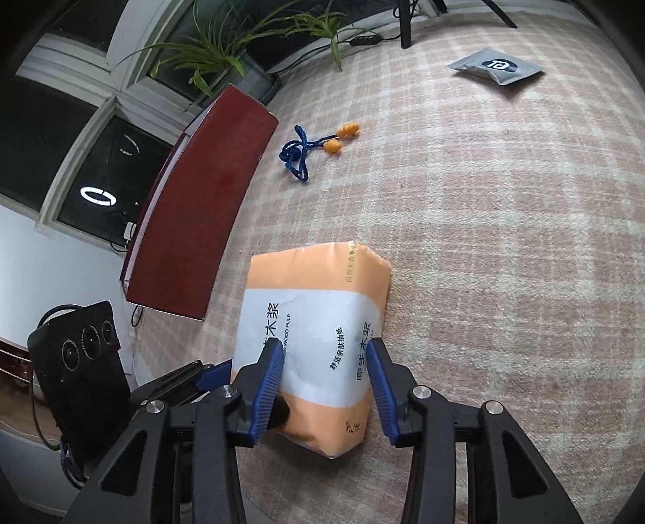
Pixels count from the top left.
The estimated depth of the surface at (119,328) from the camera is 48.7 centimeters.
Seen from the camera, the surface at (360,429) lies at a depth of 11.9 centimeters.
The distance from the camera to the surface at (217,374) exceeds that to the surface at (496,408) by 10.2 centimeters.
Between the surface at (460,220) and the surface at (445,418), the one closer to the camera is the surface at (445,418).
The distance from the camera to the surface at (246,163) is 29.8 centimeters.
